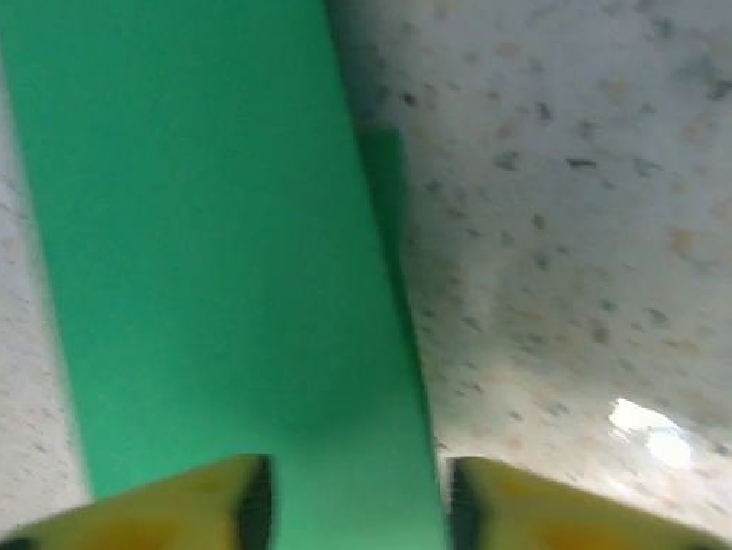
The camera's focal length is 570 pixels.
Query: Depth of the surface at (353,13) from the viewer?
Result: 10.2cm
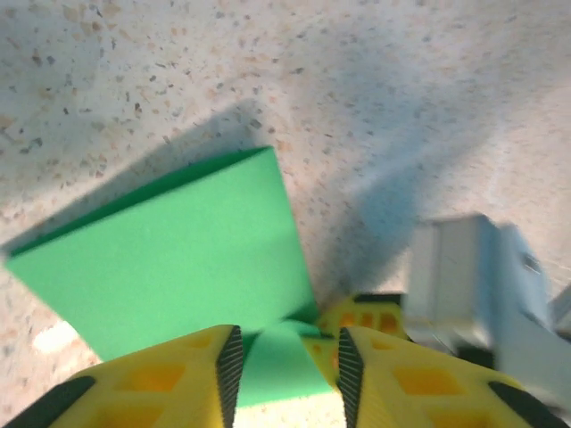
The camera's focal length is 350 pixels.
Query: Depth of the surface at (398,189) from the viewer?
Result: 20.2cm
